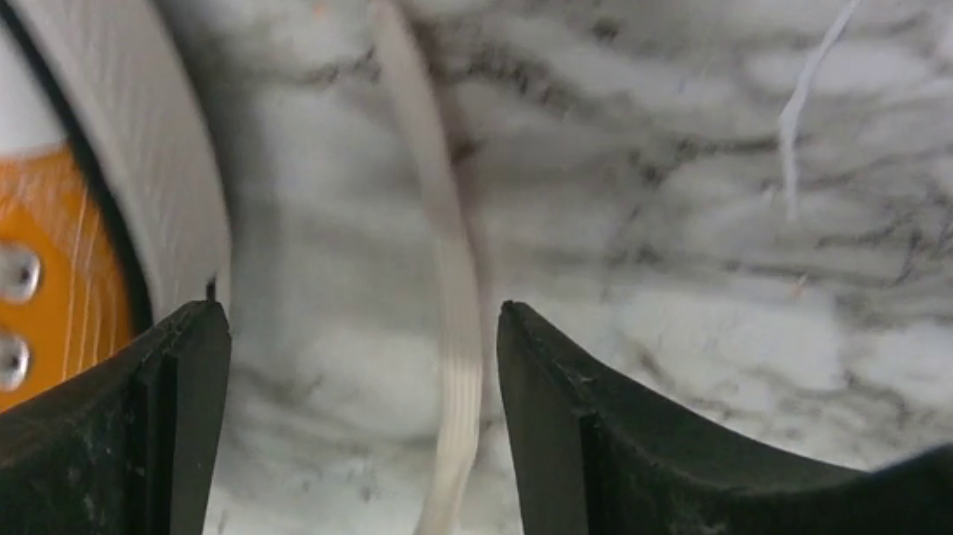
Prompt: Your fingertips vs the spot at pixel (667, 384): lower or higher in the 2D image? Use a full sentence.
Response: In the 2D image, the fingertips appear higher than the spot at pixel (667, 384).

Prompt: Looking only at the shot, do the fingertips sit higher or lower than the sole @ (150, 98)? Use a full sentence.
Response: In the shot, the fingertips appear lower than the sole @ (150, 98).

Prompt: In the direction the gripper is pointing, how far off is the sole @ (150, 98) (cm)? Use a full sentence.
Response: The approach depth from the fingertips to the sole @ (150, 98) is about 2.8 cm.

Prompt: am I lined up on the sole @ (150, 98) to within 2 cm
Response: No.

